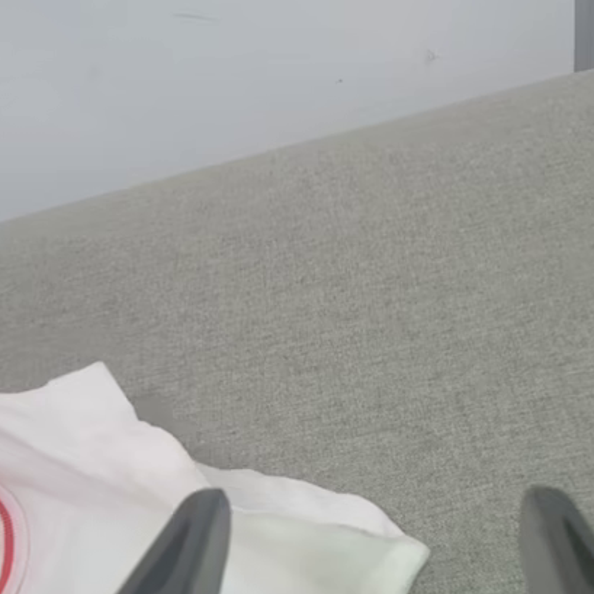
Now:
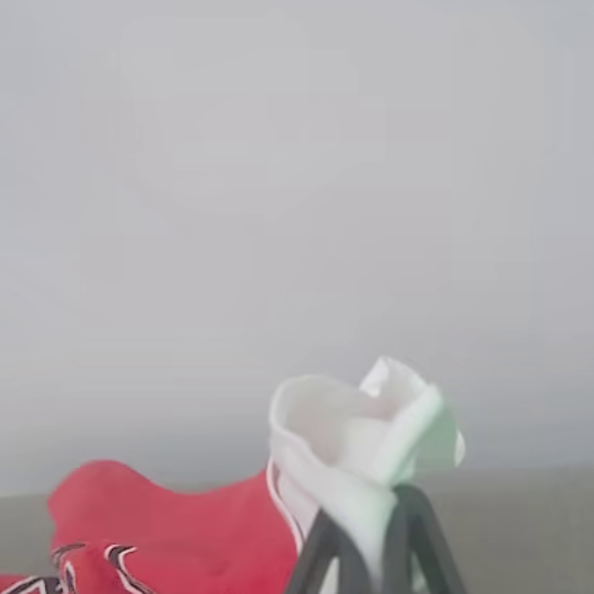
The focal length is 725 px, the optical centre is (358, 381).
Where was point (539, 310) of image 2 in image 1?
[143, 21]
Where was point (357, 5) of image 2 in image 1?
out of view
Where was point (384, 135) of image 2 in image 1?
out of view
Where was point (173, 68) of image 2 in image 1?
out of view
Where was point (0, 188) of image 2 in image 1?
out of view
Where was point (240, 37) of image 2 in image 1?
out of view
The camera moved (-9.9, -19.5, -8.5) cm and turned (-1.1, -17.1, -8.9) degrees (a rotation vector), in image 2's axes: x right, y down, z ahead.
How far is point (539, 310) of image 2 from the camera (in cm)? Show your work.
In image 1: (143, 21)
Lens distortion: small
Without the rotation = (143, 21) rotated by (1.1, 17.1, 8.9) degrees = (421, 3)
Shift in y = 3 - 310 = -307 px
Pixels from centre = 3 - 381 = -378 px
Depth = (focal length × move down - pixels from centre × move ahead) / shift = (725 × (-19.5) - (-378) × (-8.5)) / (-307) = (-14137.5 - 3213) / (-307) = -17350.5 / (-307) = 56.5 cm
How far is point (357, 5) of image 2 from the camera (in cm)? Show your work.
In image 1: out of view, so can't triangulate
Depth by eye ≈ 42.5 cm
